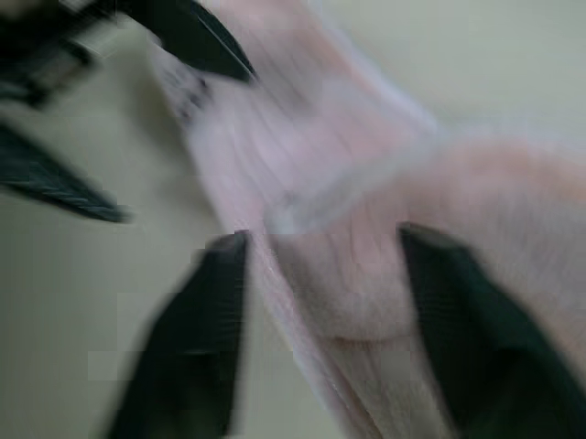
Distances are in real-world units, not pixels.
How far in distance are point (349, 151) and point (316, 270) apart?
0.228ft

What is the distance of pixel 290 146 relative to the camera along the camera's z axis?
177 mm

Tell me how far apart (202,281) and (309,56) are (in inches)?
7.19

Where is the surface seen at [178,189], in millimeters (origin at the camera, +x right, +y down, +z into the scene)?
(-55, -15, 180)

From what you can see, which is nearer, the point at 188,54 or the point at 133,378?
the point at 133,378

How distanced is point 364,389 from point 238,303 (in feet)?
0.143

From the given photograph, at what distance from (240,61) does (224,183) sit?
0.055 metres

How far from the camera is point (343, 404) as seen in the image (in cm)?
9.3

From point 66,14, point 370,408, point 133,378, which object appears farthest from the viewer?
point 66,14

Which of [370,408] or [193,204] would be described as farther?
[193,204]

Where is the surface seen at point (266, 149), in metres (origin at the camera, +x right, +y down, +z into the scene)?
(-0.010, -0.035, 0.180)

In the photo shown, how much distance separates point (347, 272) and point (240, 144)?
10.1 centimetres

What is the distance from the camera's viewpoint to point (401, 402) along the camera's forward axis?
0.089m

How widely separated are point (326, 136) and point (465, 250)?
108mm

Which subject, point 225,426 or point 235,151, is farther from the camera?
point 235,151

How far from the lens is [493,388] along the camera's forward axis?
6.3 centimetres

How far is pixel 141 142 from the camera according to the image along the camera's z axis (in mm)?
205

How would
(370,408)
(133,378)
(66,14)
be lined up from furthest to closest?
(66,14) → (370,408) → (133,378)

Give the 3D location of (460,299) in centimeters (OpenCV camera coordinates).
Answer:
(3.3, 1.6, 6.9)

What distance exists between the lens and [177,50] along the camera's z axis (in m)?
0.151

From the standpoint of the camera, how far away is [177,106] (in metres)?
0.214

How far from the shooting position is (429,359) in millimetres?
79

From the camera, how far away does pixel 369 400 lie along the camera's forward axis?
0.092 m
